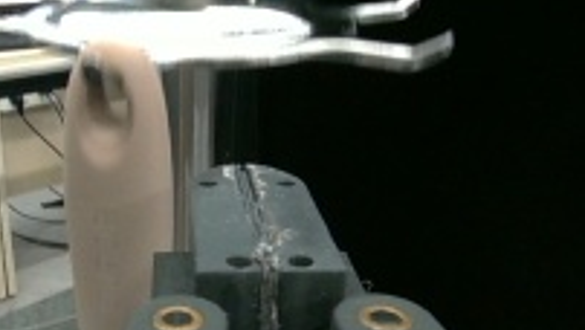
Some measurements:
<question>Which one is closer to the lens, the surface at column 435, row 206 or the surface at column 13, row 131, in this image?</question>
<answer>surface at column 435, row 206</answer>
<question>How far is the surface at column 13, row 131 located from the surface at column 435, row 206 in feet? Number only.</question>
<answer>3.5</answer>
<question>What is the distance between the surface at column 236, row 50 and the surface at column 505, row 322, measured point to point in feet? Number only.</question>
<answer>4.1</answer>
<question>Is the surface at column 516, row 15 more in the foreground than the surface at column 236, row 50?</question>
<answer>No</answer>
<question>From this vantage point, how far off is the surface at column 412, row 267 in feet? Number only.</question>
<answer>4.5</answer>
